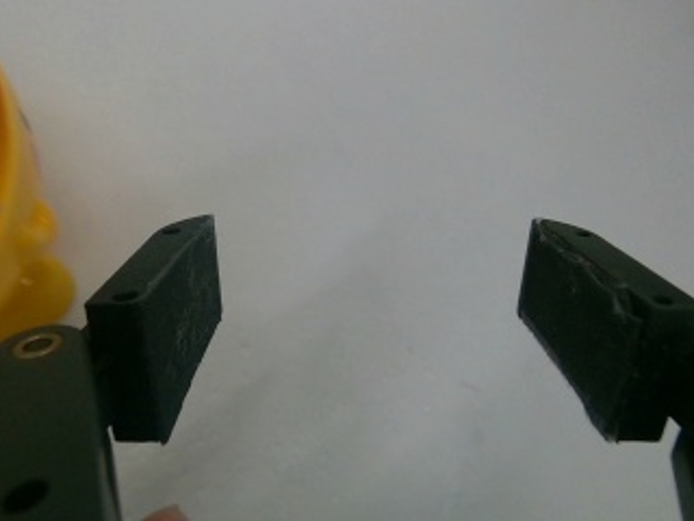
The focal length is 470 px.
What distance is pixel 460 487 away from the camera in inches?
5.90

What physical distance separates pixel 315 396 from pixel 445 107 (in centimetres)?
15.9

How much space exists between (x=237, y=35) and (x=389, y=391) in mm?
187

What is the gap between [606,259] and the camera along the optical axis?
0.285ft

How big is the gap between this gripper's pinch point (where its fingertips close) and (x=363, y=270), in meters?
0.075

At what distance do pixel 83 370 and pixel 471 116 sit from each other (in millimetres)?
218

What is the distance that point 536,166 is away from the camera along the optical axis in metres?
0.230

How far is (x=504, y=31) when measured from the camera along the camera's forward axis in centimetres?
27.9

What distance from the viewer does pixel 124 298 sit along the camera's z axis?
7.6 centimetres

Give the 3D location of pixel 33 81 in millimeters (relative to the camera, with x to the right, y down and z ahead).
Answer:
(-133, -76, 197)

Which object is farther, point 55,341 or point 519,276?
point 519,276

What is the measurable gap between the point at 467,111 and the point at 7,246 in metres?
0.206

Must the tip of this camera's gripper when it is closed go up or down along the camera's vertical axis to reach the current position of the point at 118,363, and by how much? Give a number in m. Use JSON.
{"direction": "down", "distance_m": 0.021}

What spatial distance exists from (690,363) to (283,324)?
11.9 centimetres

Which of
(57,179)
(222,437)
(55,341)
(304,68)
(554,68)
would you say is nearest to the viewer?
(55,341)

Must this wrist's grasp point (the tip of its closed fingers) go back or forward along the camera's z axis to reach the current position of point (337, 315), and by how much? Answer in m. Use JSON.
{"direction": "forward", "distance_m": 0.063}

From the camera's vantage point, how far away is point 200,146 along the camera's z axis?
0.197 metres

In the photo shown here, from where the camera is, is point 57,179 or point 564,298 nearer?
point 564,298

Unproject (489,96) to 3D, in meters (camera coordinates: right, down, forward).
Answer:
(0.075, -0.086, 0.248)

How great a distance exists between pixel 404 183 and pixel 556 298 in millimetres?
120

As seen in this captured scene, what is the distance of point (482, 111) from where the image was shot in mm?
242

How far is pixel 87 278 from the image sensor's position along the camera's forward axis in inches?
6.30

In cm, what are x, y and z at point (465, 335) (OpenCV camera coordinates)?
(4.4, 2.8, 17.7)

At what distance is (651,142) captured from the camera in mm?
255

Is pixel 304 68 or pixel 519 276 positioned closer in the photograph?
pixel 519 276

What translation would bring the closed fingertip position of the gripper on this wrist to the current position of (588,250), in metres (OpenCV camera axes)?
(0.043, 0.003, -0.017)

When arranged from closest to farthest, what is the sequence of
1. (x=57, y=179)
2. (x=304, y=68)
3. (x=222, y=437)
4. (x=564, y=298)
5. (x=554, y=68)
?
1. (x=564, y=298)
2. (x=222, y=437)
3. (x=57, y=179)
4. (x=304, y=68)
5. (x=554, y=68)
